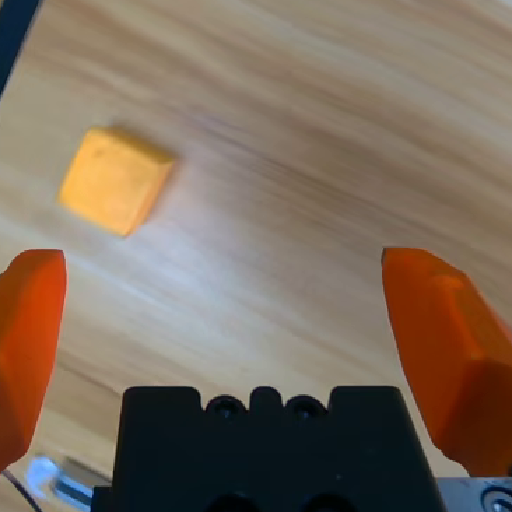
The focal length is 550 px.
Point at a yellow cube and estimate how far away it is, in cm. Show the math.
Location: (116, 181)
Edges: (72, 157), (157, 199)
Apparent size = √((157 − 72)² + (199 − 157)²) = 95 px
Physical size ≈ 4.7 cm
Distance from the camera = focal length × physical size / apparent size = 550 × 4.7 / 95 = 27.2 cm
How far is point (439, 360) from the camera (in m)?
0.11
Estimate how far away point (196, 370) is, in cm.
31.1
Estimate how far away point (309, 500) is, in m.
0.07
